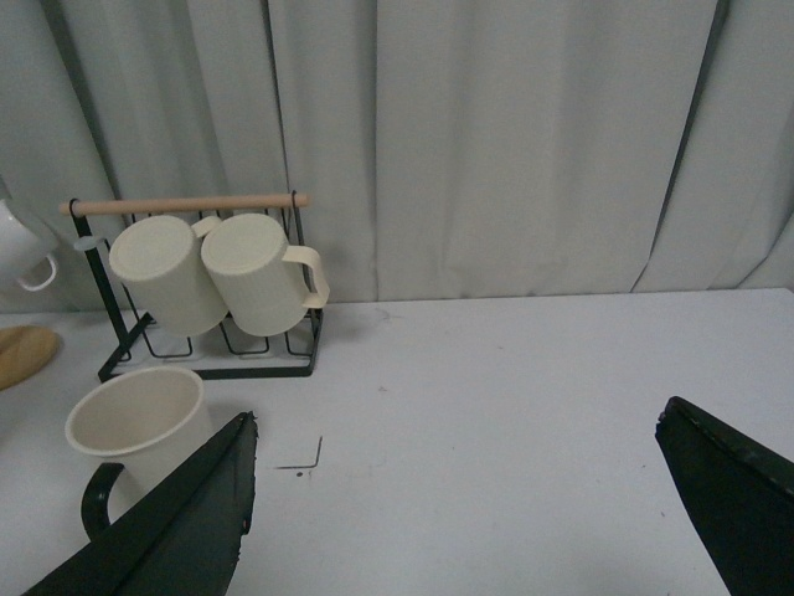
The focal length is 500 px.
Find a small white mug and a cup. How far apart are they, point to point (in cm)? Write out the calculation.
Small white mug: at (144, 421), depth: about 39.9 cm
Cup: at (252, 263), depth: about 42.2 cm
Difference across the image: about 15.3 cm
Depth difference = 42.2 - 39.9 = 2.3 cm
Distance = sqrt(difference across the image^2 + depth difference^2) = sqrt(15.3^2 + 2.3^2) = 15.5 cm
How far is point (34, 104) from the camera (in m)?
0.48
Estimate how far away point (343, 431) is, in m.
0.46
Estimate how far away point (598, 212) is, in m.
0.58
